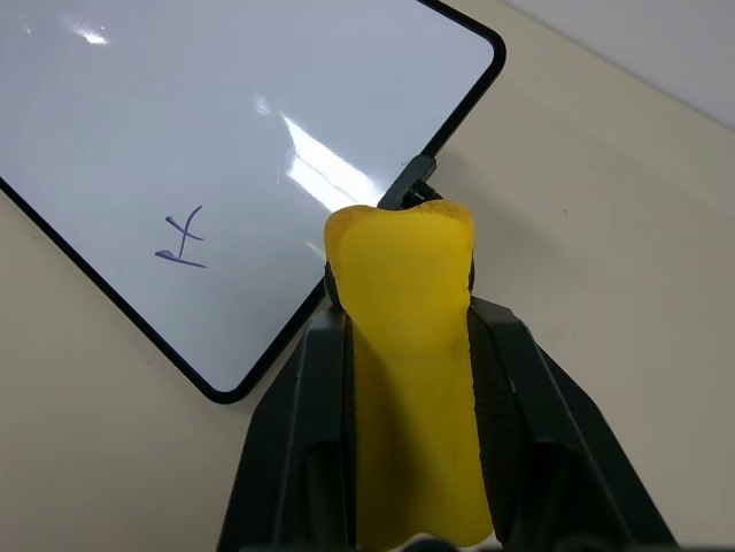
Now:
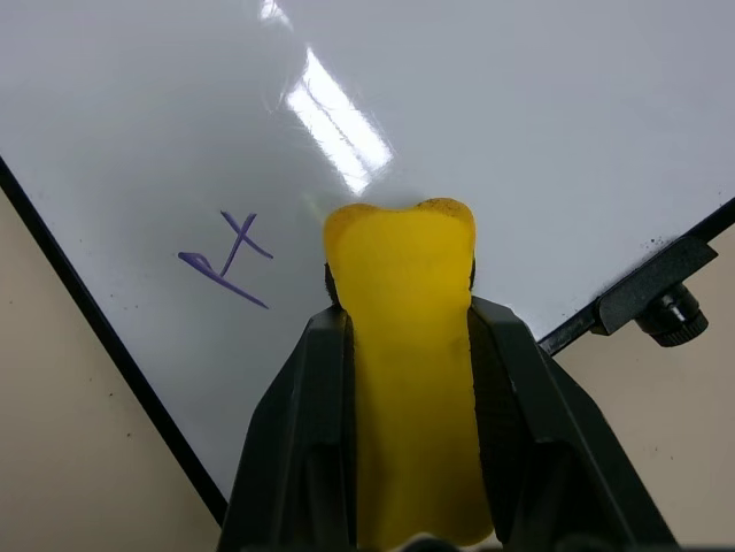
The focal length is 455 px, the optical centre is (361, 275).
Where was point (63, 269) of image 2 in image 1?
[100, 284]
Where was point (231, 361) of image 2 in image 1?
[198, 307]
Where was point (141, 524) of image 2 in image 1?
[164, 411]
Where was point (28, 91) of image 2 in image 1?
[66, 194]
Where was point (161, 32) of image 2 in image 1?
[127, 141]
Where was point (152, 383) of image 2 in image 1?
[158, 333]
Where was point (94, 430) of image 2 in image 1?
[130, 366]
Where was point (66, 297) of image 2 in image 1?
[104, 300]
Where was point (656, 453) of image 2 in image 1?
hidden
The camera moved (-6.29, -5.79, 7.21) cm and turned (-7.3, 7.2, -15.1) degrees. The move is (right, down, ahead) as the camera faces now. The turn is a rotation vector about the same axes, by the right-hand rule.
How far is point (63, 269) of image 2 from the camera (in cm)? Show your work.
Same point in image 1: (100, 284)
Lens distortion: small
With the camera's turn undone = (100, 284) rotated by (7.3, -7.2, 15.1) degrees = (29, 141)
Shift in y = 141 - 269 = -128 px
Pixels from centre = 141 - 275 = -134 px
Depth = (focal length * move down - pixels from centre * move ahead) / shift = (455 * (-5.79) - (-134) * 7.21) / (-128) = (-2634.45 - (-966.14)) / (-128) = -1668.31 / (-128) = 13.0 cm
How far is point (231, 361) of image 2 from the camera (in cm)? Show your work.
Same point in image 1: (198, 307)
Lens distortion: small
With the camera's turn undone = (198, 307) rotated by (7.3, -7.2, 15.1) degrees = (134, 196)
Shift in y = 196 - 361 = -165 px
Pixels from centre = 196 - 275 = -79 px
Depth = (focal length * move down - pixels from centre * move ahead) / shift = (455 * (-5.79) - (-79) * 7.21) / (-165) = (-2634.45 - (-569.59)) / (-165) = -2064.86 / (-165) = 12.5 cm
